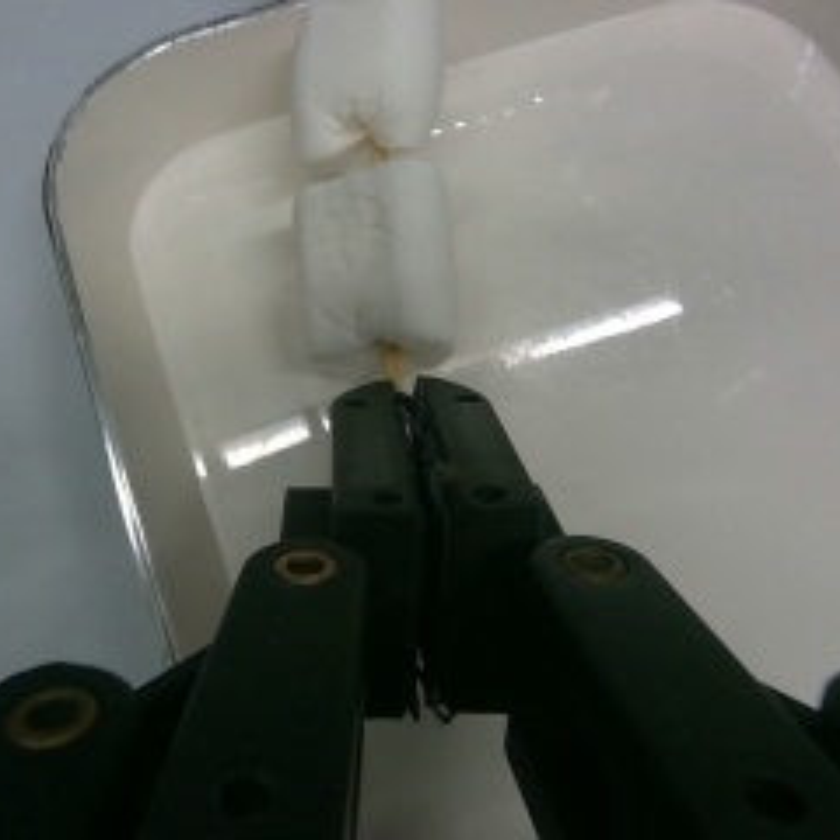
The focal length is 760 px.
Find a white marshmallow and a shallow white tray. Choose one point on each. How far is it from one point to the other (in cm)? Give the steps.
White marshmallow: pixel (365, 68), depth ≈ 11.7 cm
Shallow white tray: pixel (761, 194), depth ≈ 13.3 cm
Gap in the image plane ≈ 7.2 cm
Depth gap = 13.3 - 11.7 = 1.6 cm
Distance = sqrt(gap in the image plane^2 + depth gap^2) = sqrt(7.2^2 + 1.6^2) = 7.4 cm
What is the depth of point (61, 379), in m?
0.13
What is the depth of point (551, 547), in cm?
7.3
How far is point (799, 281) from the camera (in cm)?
12.6
